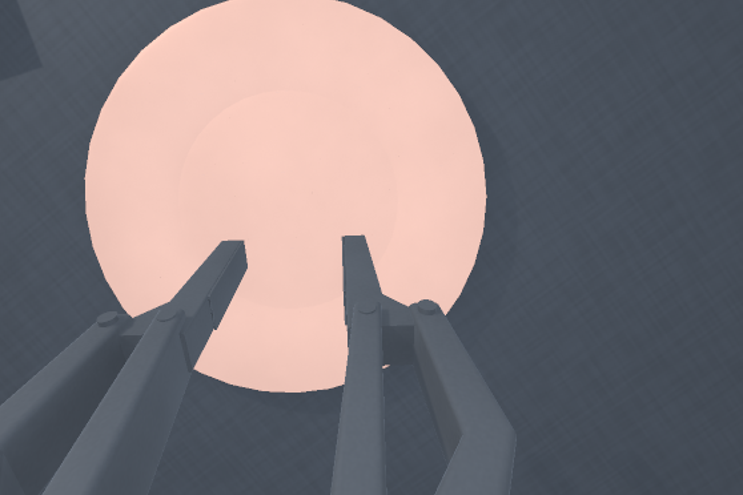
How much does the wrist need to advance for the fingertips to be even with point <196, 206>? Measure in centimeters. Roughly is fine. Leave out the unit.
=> 9
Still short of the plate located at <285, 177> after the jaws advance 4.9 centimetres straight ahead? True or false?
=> True.
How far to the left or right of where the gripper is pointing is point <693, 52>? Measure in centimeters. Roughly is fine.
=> 24 to the right
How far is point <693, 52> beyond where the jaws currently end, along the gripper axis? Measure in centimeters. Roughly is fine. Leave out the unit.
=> 12
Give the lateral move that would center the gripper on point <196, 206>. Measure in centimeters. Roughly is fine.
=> 8 to the left
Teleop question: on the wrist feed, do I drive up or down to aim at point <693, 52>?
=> up
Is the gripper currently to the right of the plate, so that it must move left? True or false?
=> True.
